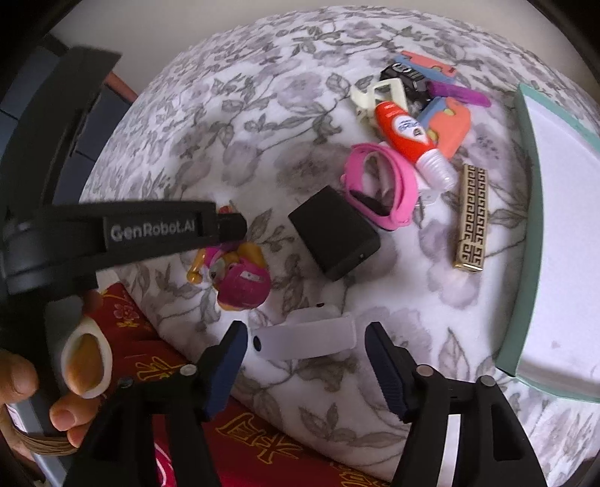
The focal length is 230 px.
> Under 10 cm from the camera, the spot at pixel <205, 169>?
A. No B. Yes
A
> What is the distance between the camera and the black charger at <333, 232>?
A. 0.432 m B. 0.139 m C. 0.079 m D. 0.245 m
B
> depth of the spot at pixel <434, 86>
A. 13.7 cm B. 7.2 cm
A
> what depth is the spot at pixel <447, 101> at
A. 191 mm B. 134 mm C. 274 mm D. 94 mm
B
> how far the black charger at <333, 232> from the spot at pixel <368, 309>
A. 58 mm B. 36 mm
A
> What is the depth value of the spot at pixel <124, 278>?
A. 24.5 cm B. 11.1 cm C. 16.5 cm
A
